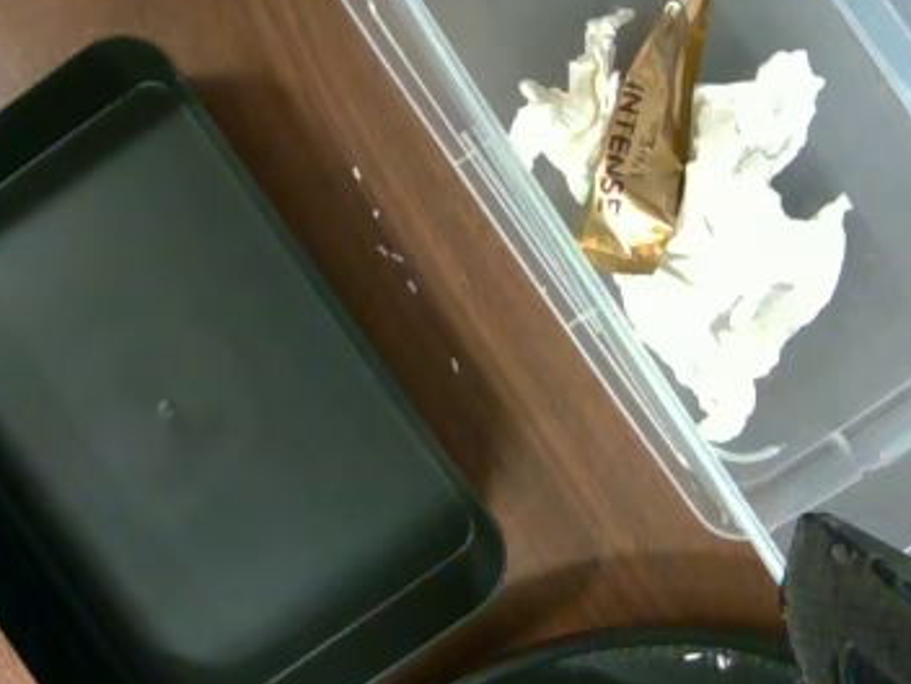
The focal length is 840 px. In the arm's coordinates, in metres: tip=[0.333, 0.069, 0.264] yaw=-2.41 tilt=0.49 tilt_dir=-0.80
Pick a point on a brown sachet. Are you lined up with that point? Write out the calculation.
Brown sachet: pixel (627, 229)
Where the gripper would land: (393, 367)
Gap right in the image ≈ 0.092 m
Gap up in the image ≈ 0.058 m
Image right, in the arm's axes = (cos(yaw), sin(yaw)) = (cos(-2.41), sin(-2.41)) = (-0.744, -0.668)
Image up, in the arm's axes = (-sin(yaw), cos(yaw)) = (0.668, -0.744)
Move = gap right × image right + gap up × image up = 0.092 × (-0.744, -0.668) + 0.058 × (0.668, -0.744) = (-0.030, -0.105) m
New position = tip + move = (0.333, 0.069) + (-0.030, -0.105) = (0.303, -0.036) m
Distance to move = √((-0.030)² + (-0.105)²) = 0.109 m
Lined up (within 0.02 m)? 0.109 ≥ 0.02, so no
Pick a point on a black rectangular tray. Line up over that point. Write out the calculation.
Black rectangular tray: pixel (133, 408)
Where the gripper would land: (393, 367)
Gap right in the image ≈ -0.114 m
Gap up in the image ≈ -0.020 m
Image right, in the arm's axes = (cos(yaw), sin(yaw)) = (cos(-2.41), sin(-2.41)) = (-0.744, -0.668)
Image up, in the arm's axes = (-sin(yaw), cos(yaw)) = (0.668, -0.744)
Move = gap right × image right + gap up × image up = -0.114 × (-0.744, -0.668) + (-0.020) × (0.668, -0.744) = (0.071, 0.091) m
New position = tip + move = (0.333, 0.069) + (0.071, 0.091) = (0.404, 0.160) m
Distance to move = √(0.071² + 0.091²) = 0.115 m
Lined up before the move (within 0.02 m)? 0.115 ≥ 0.02, so no
